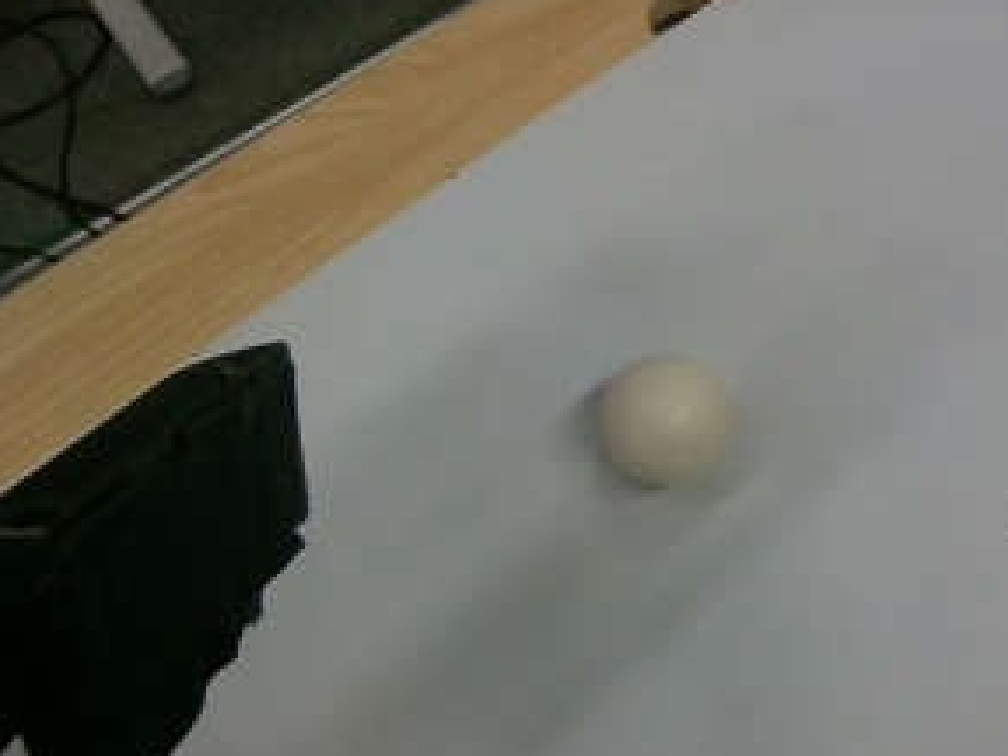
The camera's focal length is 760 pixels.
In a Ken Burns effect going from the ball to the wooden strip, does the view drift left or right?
left
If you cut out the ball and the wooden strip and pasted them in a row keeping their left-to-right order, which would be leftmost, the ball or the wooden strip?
the wooden strip
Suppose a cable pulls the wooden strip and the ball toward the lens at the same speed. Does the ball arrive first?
yes
